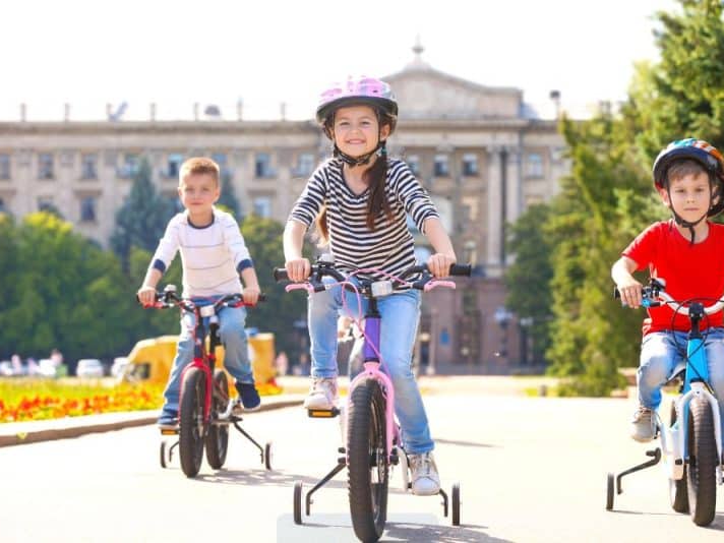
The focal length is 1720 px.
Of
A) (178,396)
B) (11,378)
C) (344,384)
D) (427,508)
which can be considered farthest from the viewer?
(344,384)

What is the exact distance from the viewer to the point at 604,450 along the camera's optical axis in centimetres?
1411

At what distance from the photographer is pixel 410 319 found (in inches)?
299

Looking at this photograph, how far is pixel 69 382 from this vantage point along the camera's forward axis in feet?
99.7

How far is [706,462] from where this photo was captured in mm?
7738

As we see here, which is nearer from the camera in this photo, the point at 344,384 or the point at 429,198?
the point at 429,198

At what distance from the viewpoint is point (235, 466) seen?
462 inches

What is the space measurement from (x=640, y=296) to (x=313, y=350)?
1.51 meters

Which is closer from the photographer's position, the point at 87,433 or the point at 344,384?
the point at 87,433

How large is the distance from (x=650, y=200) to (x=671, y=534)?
59.7 ft

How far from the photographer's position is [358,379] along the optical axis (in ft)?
23.8

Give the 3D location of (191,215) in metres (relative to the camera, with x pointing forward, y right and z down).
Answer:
(11.22, -1.11, -0.37)

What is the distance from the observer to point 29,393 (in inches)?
869

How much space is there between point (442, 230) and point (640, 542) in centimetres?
161

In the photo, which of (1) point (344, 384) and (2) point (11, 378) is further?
(1) point (344, 384)

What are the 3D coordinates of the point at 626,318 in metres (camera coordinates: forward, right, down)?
(39.61, 6.09, 1.09)

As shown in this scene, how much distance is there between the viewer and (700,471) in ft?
25.5

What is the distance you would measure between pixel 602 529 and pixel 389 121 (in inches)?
84.3

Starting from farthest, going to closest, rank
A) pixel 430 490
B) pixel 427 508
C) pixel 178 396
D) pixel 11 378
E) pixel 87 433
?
pixel 11 378 > pixel 87 433 > pixel 178 396 > pixel 427 508 > pixel 430 490

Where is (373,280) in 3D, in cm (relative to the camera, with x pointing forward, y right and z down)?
(749, 5, 4)

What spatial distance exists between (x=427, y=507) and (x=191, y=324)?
2576 mm

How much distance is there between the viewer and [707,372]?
26.3 feet

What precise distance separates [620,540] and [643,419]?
41.1 inches
